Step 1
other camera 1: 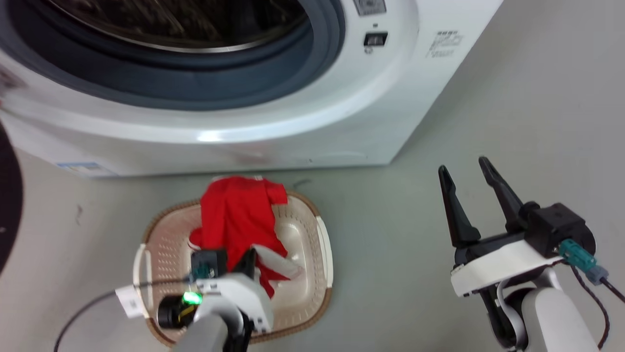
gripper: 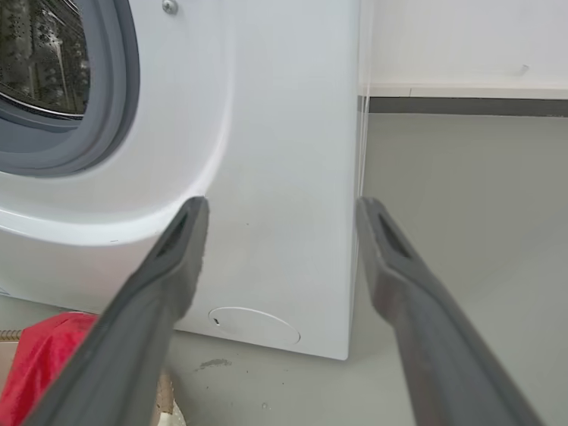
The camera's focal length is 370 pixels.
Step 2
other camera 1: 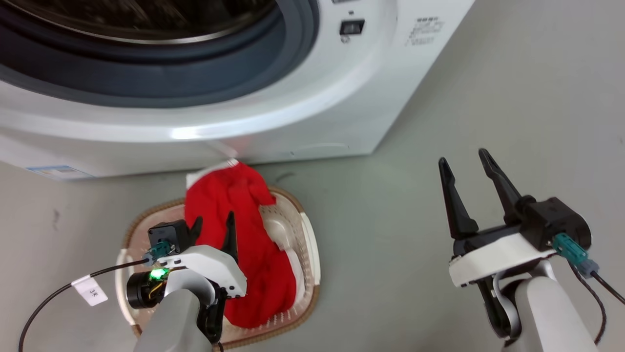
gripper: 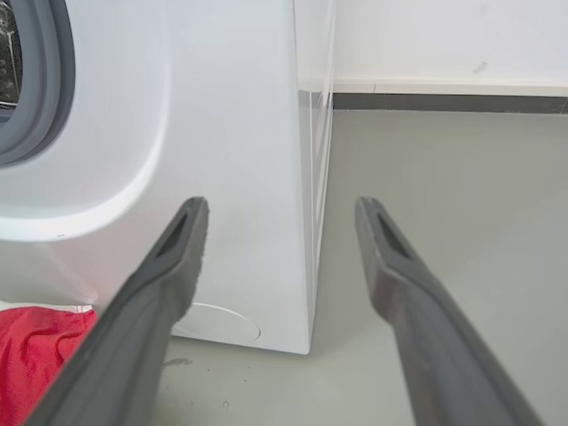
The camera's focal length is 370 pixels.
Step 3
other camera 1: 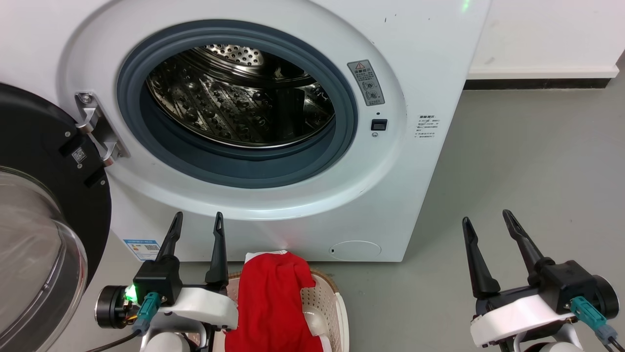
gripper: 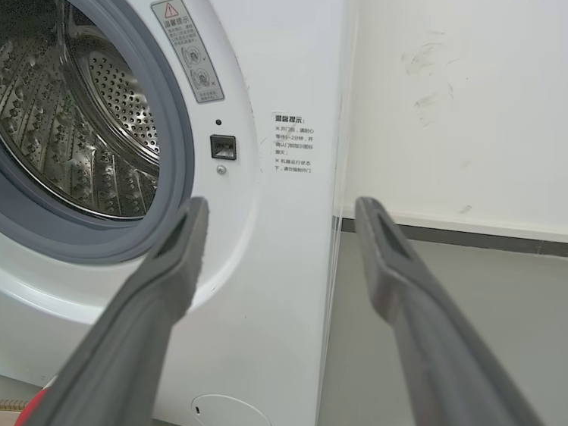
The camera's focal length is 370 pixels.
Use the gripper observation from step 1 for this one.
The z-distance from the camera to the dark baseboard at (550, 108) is 76.9 cm.
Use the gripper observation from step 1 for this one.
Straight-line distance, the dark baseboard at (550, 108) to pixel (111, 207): 86.4 cm.
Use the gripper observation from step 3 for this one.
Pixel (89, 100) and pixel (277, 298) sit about 65.3 cm from each other.
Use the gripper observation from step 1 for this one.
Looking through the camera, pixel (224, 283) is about 38.9 cm away.
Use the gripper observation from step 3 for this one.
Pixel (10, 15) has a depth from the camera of 48.5 cm.
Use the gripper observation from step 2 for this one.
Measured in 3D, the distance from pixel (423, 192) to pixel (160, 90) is 57.7 cm.
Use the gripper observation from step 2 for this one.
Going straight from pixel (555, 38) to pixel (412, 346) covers 86.5 cm.
